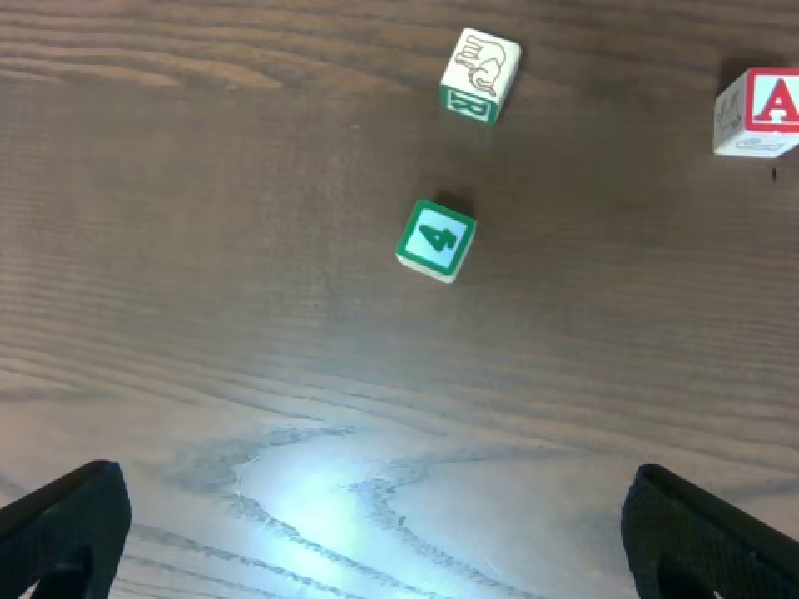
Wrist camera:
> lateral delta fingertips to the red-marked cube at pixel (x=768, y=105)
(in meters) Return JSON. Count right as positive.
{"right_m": 0.176}
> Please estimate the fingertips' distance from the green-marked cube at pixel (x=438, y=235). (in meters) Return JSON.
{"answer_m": 0.174}
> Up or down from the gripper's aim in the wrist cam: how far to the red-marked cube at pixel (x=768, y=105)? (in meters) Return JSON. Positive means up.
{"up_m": 0.045}
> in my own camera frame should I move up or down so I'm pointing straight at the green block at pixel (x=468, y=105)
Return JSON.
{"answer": "up"}
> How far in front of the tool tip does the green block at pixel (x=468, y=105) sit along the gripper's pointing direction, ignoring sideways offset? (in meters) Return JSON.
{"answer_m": 0.215}
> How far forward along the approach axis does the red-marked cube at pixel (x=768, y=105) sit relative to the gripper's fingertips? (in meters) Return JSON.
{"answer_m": 0.180}
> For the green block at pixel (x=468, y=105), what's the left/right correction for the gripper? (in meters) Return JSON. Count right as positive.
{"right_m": 0.049}
